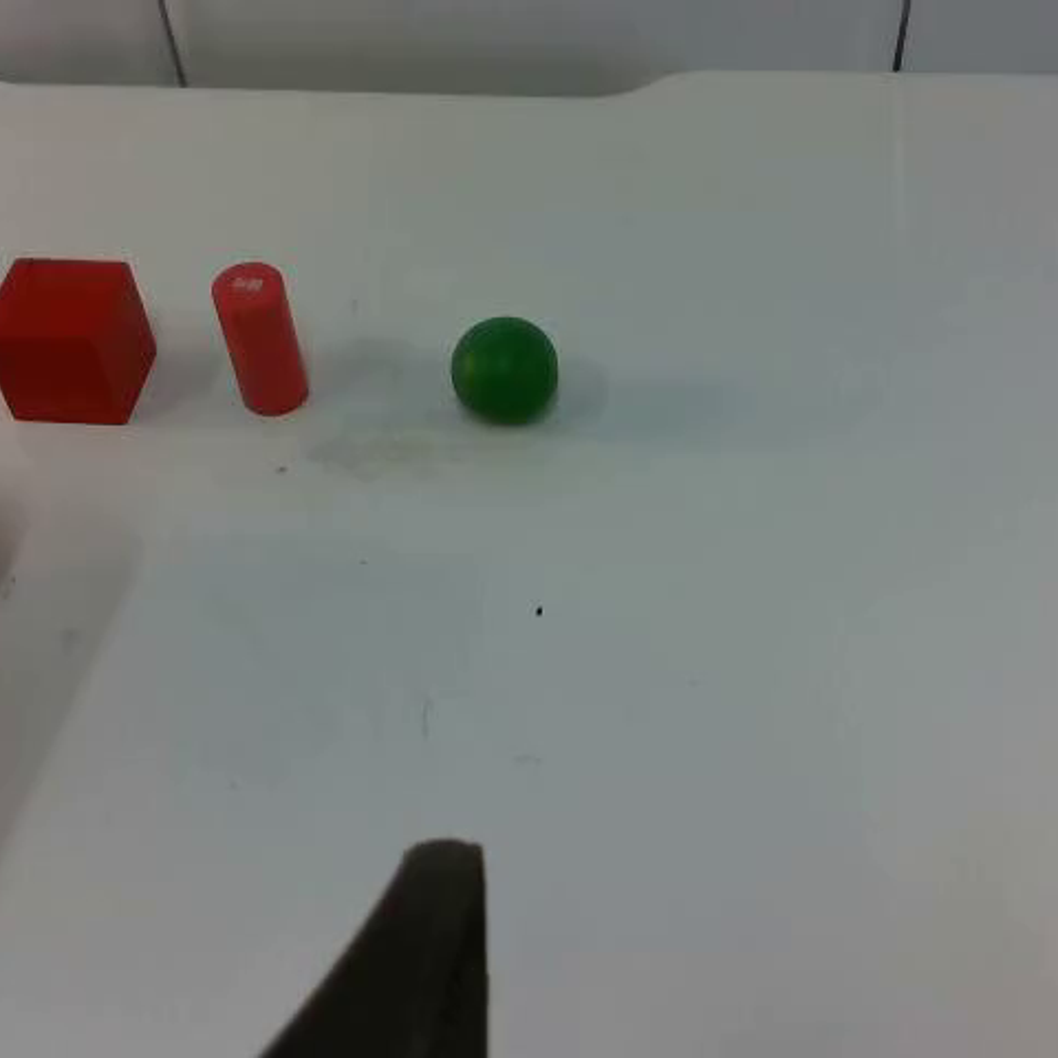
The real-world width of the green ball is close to four centimetres.
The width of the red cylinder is three centimetres.
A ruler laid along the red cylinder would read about six centimetres.
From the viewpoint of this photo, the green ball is fifty-four centimetres away.
